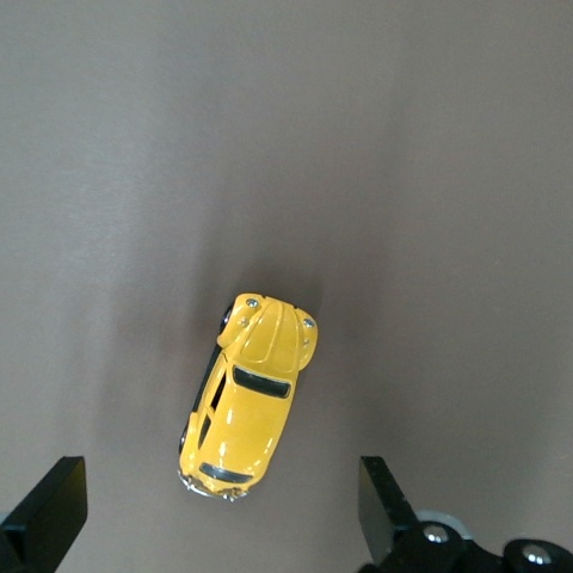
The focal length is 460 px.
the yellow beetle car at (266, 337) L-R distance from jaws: right by 1.7 centimetres
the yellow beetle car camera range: 22.6 centimetres
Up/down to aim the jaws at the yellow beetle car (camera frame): up
